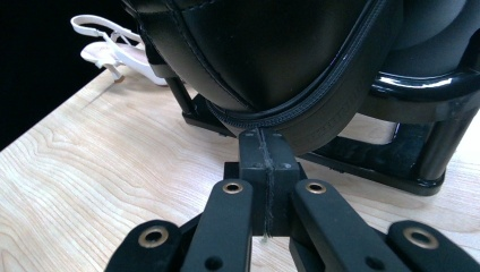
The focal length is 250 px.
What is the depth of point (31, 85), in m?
0.59
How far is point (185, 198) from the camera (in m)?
0.24
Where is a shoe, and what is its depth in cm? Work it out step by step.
Position in the image: (110, 53)
Edge pixels: (71, 18), (162, 84)
Size in pixels = sqrt((162 - 71)^2 + (84 - 18)^2) = 112 px
Real size ≈ 17.0 cm
Distance from the camera = focal length * real size / size in pixels = 250 * 17.0 / 112 = 37.9 cm
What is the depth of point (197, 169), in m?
0.26
